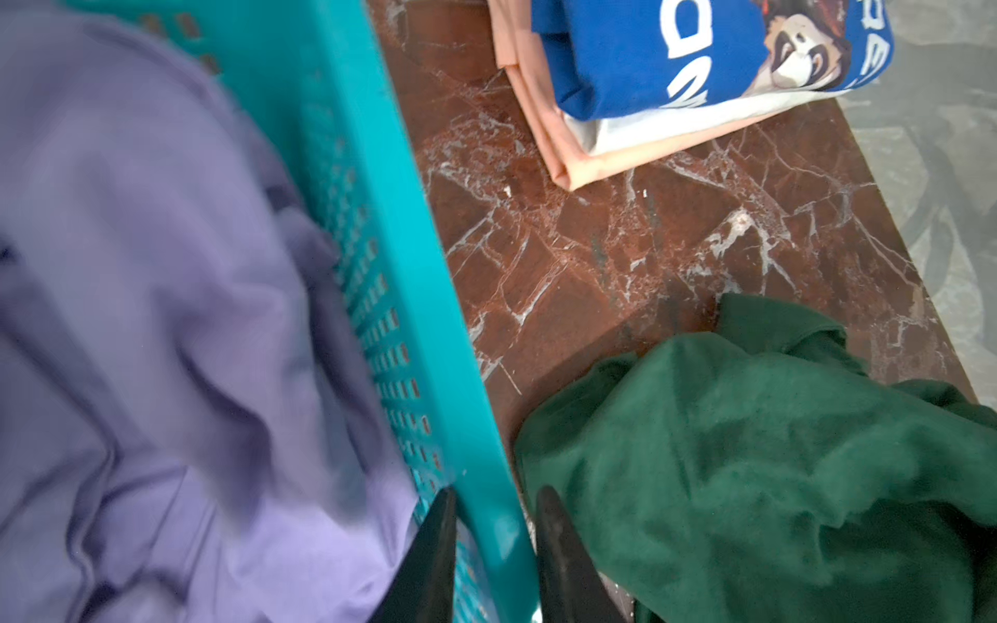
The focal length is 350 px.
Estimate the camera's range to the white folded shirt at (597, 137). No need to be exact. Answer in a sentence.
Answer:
Measured from the camera, the white folded shirt at (597, 137) is 20 cm away.
